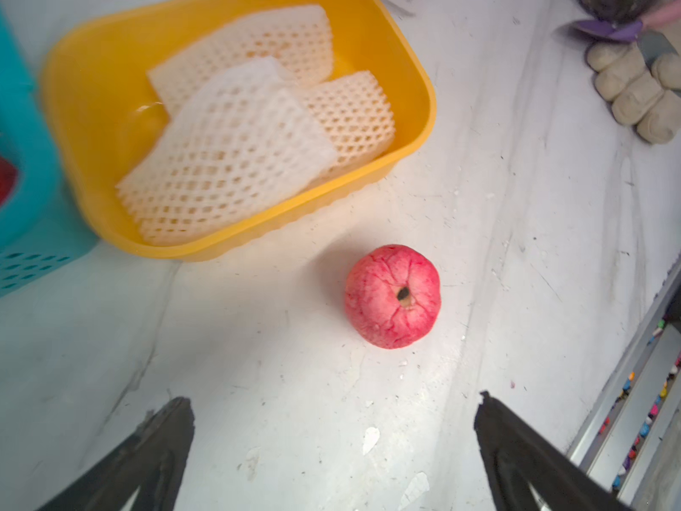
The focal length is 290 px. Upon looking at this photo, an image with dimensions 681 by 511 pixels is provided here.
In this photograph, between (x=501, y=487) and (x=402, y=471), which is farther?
(x=402, y=471)

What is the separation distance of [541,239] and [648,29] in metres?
0.344

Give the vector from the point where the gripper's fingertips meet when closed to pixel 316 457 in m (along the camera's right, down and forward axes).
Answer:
(-0.017, 0.086, 0.111)

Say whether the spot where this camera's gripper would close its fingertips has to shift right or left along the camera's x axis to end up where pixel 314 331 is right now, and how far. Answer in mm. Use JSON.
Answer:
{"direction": "left", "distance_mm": 20}

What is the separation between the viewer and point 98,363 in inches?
7.78

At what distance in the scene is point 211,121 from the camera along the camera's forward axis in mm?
159

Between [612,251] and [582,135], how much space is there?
128mm

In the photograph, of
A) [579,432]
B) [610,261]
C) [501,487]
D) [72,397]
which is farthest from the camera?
[610,261]

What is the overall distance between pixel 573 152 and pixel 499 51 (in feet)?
0.454

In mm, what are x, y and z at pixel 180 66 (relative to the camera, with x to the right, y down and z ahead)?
(-116, -128, 206)

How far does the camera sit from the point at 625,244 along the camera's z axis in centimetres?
30.0

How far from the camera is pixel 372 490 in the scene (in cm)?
20.9

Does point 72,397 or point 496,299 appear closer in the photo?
point 72,397

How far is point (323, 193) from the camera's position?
0.184 metres

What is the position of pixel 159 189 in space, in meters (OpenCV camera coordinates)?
(-0.111, -0.038, 0.176)

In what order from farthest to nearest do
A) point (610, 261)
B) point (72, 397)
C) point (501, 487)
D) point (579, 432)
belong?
point (610, 261)
point (579, 432)
point (72, 397)
point (501, 487)

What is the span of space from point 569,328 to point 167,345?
1.116 feet

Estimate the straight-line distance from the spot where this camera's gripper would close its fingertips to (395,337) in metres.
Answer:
0.093

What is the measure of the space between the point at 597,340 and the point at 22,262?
43.8 centimetres

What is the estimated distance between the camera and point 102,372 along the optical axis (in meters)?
0.197

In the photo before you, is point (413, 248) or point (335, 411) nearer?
point (335, 411)

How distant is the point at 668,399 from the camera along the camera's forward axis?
269mm

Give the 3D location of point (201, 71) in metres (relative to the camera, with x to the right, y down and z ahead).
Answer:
(-0.100, -0.125, 0.206)

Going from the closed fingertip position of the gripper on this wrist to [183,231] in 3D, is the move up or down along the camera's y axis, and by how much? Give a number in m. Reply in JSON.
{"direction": "up", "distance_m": 0.064}

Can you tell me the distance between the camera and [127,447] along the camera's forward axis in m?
0.070

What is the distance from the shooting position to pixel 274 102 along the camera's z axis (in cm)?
15.4

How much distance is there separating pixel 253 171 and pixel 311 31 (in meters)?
0.129
